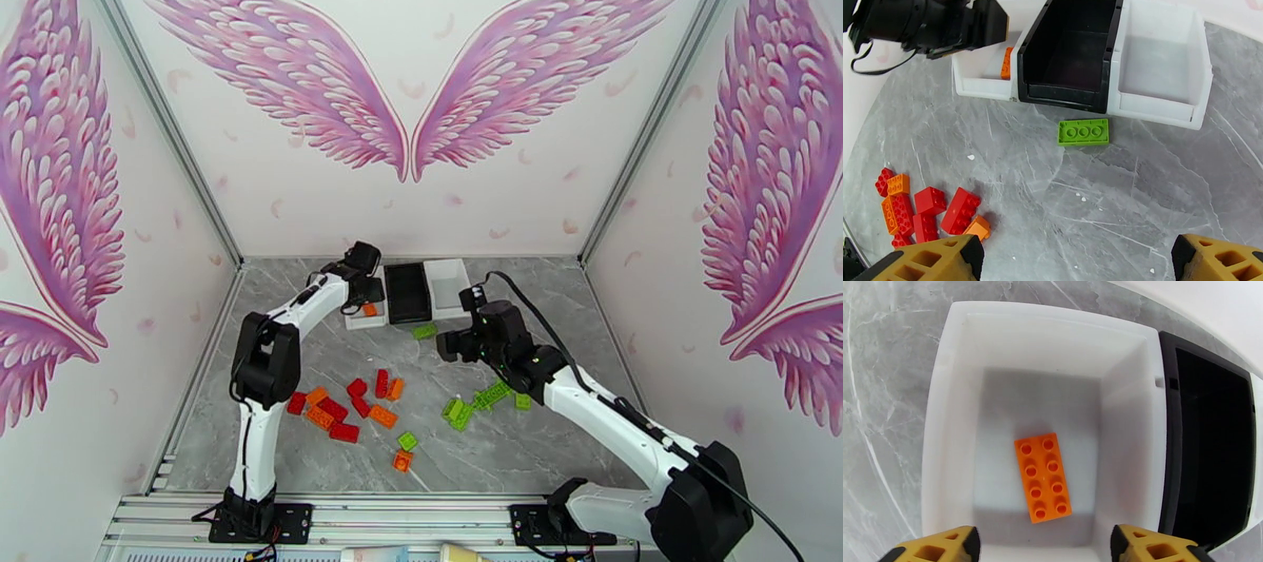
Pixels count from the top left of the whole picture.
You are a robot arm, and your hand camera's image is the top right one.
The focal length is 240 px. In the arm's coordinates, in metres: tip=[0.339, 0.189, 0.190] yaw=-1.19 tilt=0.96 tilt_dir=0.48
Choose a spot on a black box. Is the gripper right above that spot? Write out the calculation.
Black box: at (1063, 94)
Where the gripper would land: (1100, 247)
Error right in the picture ≈ -0.036 m
Error up in the picture ≈ 0.181 m
Picture right, in the arm's axes = (cos(yaw), sin(yaw)) = (cos(-1.19), sin(-1.19)) = (0.372, -0.928)
Picture up, in the arm's axes = (-sin(yaw), cos(yaw)) = (0.928, 0.372)
Move = error right · picture right + error up · picture up = -0.036 · (0.372, -0.928) + 0.181 · (0.928, 0.372) = (0.155, 0.101) m
New position = tip + move = (0.339, 0.189) + (0.155, 0.101) = (0.494, 0.290) m
Length of the move = √(0.155² + 0.101²) = 0.185 m
Lined up (within 0.02 m)? 0.185 ≥ 0.02, so no
